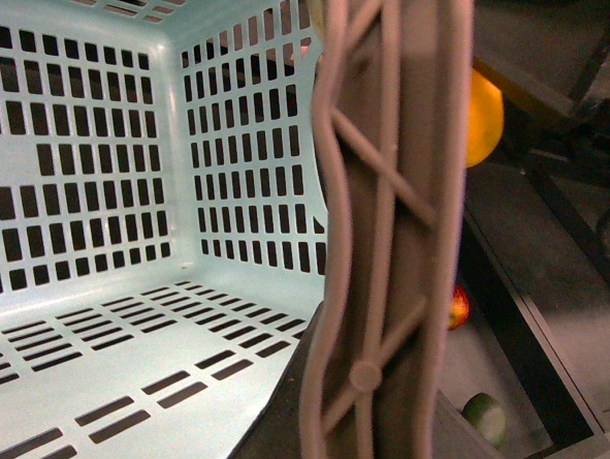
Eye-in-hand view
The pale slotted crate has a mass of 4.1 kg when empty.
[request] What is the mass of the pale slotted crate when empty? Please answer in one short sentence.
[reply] The pale slotted crate has a mass of 4.1 kg when empty.
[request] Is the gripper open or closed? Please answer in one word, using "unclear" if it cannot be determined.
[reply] Unclear
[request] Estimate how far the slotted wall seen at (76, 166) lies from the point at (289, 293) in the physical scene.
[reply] 17.8 centimetres
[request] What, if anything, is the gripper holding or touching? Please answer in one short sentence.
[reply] The brown finger overlaps the edge of the pale slotted crate in view, but whether it is touching or holding anything cannot be determined.
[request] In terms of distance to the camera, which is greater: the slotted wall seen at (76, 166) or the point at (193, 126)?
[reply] The point at (193, 126)
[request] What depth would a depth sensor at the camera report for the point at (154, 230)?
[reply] 32.9 centimetres
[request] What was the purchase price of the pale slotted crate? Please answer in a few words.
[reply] Cannot be determined from the photo.
